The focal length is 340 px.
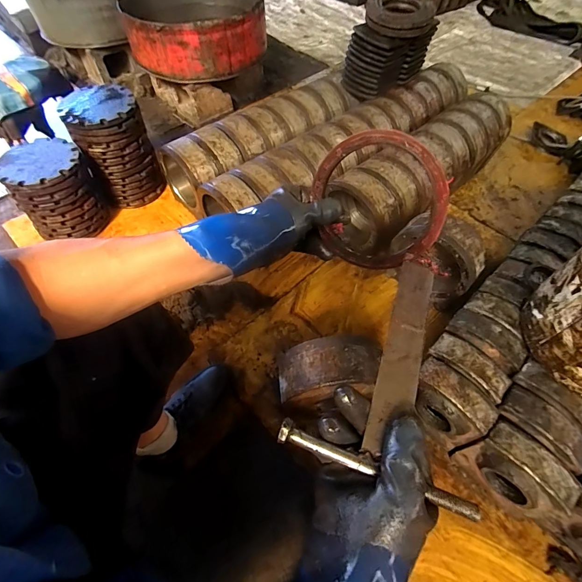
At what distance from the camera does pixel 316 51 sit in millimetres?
1955

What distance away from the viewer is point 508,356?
2.355ft

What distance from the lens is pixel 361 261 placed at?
43.3 centimetres

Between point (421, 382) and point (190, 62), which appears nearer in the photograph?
point (421, 382)

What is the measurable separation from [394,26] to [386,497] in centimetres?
126.8

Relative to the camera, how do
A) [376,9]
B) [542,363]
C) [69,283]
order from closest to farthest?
[69,283] → [542,363] → [376,9]

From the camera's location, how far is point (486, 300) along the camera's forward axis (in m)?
0.791

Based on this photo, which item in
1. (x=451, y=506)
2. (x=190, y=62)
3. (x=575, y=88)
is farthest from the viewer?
(x=575, y=88)

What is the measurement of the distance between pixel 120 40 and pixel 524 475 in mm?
2011

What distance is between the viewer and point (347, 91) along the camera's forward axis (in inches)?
48.16

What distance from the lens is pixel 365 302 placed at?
1.008 m

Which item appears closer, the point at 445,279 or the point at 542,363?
the point at 542,363

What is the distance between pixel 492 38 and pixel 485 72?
47.6 centimetres

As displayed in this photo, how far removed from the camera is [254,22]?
1.274m

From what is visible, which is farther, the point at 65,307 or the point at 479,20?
the point at 479,20

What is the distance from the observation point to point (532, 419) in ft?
2.083

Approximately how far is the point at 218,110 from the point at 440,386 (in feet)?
4.693

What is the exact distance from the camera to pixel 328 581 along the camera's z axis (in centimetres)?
22.0

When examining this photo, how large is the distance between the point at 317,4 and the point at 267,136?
183.8 centimetres

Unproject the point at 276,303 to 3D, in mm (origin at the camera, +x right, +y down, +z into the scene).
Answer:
(-43, 36, 1011)

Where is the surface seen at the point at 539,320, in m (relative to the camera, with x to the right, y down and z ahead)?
(0.492, 0.059, 0.671)

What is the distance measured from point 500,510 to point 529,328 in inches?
15.23

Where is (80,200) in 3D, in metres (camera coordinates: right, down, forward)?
(-0.628, -0.272, 1.028)
